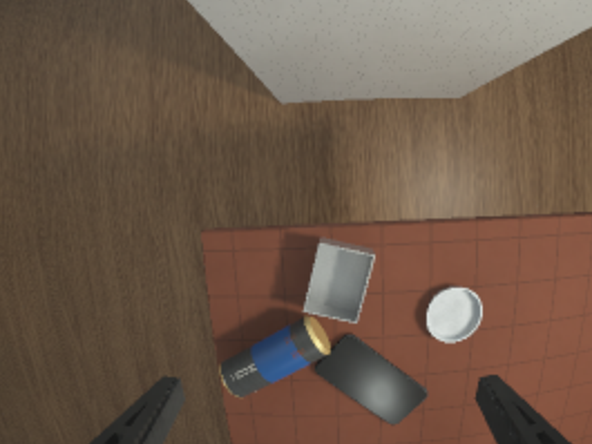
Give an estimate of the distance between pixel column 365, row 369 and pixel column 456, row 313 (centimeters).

About 13.5 centimetres

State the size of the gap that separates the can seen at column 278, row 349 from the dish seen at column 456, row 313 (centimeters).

About 12.0 centimetres

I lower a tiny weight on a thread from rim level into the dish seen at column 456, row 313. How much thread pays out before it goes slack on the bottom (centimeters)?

About 1.0 centimetres

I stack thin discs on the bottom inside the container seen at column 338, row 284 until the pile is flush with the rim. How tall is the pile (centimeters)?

About 3.3 centimetres

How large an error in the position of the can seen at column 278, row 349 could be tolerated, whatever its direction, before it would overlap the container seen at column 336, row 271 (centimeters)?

About 0.9 centimetres

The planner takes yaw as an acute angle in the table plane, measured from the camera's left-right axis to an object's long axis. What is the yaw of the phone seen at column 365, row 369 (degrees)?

About 39°

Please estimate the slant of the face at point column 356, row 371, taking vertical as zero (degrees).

About 90°

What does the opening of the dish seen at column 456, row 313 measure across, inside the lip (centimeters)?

About 6.8 centimetres

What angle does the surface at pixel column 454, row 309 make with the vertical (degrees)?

About 90°

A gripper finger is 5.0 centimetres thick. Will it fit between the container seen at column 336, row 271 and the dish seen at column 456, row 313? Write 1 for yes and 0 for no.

1

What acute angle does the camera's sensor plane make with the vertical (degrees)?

About 80°

